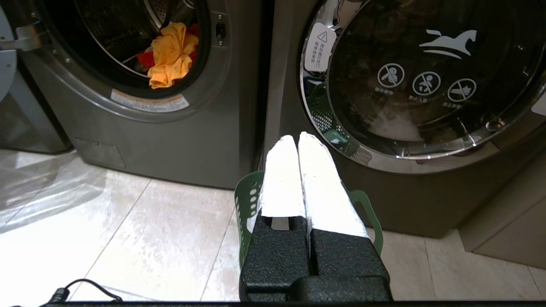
[request] the camera and the spot at [71, 80] more than 200 centimeters apart? Write 1 for yes and 0 for no.
[reply] 0
[request] What's the depth of the spot at [78, 85] in this frame? (Unit: cm) Roughly is fine.
[reply] 80
[request] Where along the depth axis is the spot at [132, 234], counting from the camera? (Unit: cm) Roughly is fine.
[reply] 87
[request] The spot at [154, 191] and the spot at [435, 101]: which is further from the camera?
[reply] spot at [154, 191]
[request] From where this photo was taken, how far away is the spot at [361, 130]? (Unit: cm) Roughly is fine.
[reply] 70
